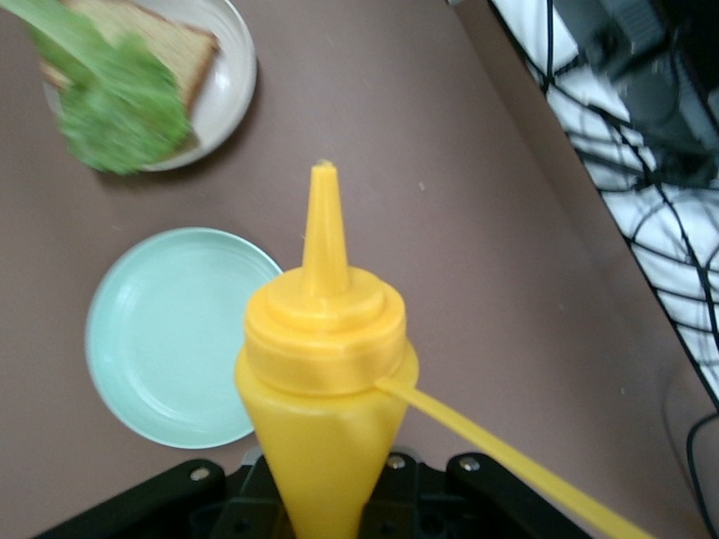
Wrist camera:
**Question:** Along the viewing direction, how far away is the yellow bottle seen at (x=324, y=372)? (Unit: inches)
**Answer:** 3.5

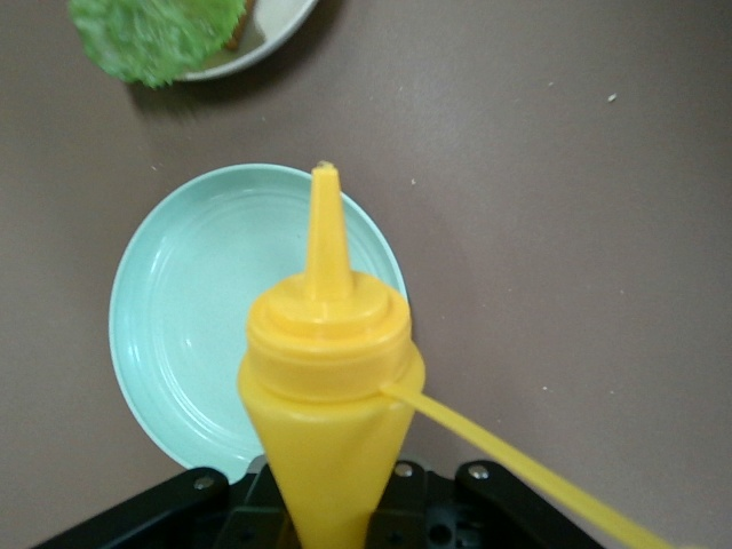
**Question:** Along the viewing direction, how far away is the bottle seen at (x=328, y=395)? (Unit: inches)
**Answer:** 3.5

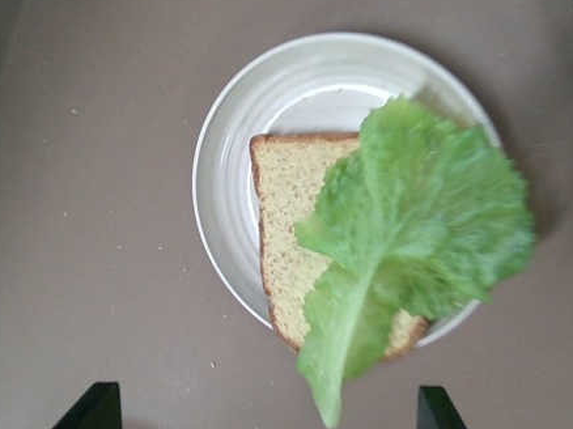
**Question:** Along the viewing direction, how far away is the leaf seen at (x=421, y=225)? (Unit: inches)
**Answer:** 10.3

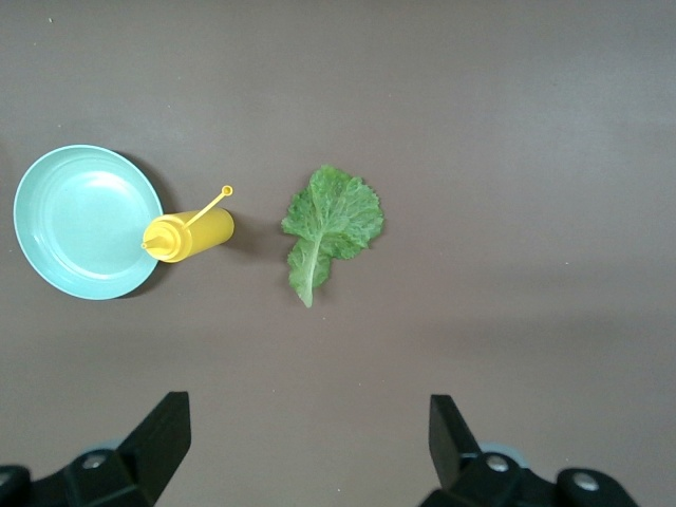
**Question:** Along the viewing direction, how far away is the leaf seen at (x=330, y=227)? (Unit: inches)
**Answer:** 20.1

